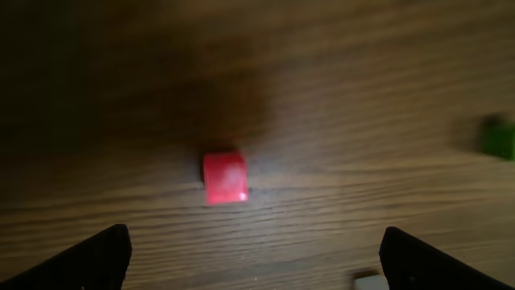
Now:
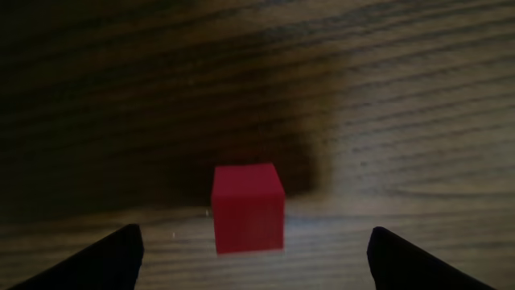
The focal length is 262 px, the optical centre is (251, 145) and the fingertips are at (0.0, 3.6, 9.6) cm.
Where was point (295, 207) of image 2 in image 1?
[256, 182]
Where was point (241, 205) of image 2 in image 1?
[221, 170]
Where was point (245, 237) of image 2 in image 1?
[224, 188]
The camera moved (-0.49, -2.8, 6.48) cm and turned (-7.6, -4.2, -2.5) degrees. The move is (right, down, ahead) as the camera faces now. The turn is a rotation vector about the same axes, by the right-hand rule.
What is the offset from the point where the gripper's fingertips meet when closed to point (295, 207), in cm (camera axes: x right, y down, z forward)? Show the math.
Match in image 1: (256, 182)
Lens distortion: small
With the camera's turn undone = (256, 182) rotated by (7.6, 4.2, 2.5) degrees = (274, 148)
Shift in y = 148 − 207 = -59 px
Pixels from centre = 148 − 145 = 3 px
Depth = (focal length × move down − pixels from centre × move ahead) / shift = (262 × (-2.8) − 3 × 6.48) / (-59) = (-733.6 − 19.44) / (-59) = -753.04 / (-59) = 12.8 cm
Right of the camera = (x − centre x) × depth / focal length = (295 − 251) × 12.8 / 262 = 2.1 cm
Down from the camera = (y − centre y) × depth / focal length = (207 − 145) × 12.8 / 262 = 3.0 cm
From the fingertips = (right, down, depth) − fingertips = (2.1, 3.0, 12.8) − (0.0, 3.6, 9.6) = (2.1, -0.6, 3.2) cm
If I closed now, would that point be between the fingertips? no
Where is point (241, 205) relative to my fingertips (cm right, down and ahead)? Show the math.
Match in image 1: (221, 170)
Lens distortion: small
With the camera's turn undone = (221, 170) rotated by (7.6, 4.2, 2.5) degrees = (240, 134)
Shift in y = 134 − 205 = -71 px
Pixels from centre = 134 − 145 = -11 px
Depth = (focal length × move down − pixels from centre × move ahead) / shift = (262 × (-2.8) − (-11) × 6.48) / (-71) = (-733.6 − (-71.28)) / (-71) = -662.32 / (-71) = 9.3 cm
Right of the camera = (x − centre x) × depth / focal length = (241 − 251) × 9.3 / 262 = -0.4 cm
Down from the camera = (y − centre y) × depth / focal length = (205 − 145) × 9.3 / 262 = 2.1 cm
From the fingertips = (right, down, depth) − fingertips = (-0.4, 2.1, 9.3) − (0.0, 3.6, 9.6) = (-0.4, -1.5, -0.3) cm
If I closed now, would that point be between the fingertips? maybe
